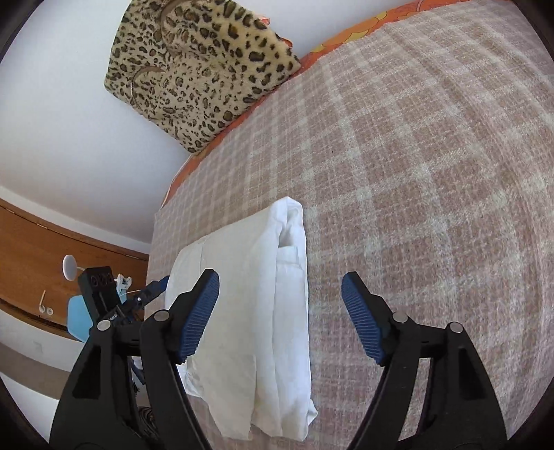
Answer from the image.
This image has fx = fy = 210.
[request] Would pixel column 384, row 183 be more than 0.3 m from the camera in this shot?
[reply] no
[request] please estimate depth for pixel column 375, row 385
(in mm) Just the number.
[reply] 94
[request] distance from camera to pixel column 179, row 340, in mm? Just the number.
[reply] 62
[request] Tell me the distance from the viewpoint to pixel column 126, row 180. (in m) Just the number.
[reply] 0.74
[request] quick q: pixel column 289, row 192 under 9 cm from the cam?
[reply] no
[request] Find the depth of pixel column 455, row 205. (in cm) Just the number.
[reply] 10
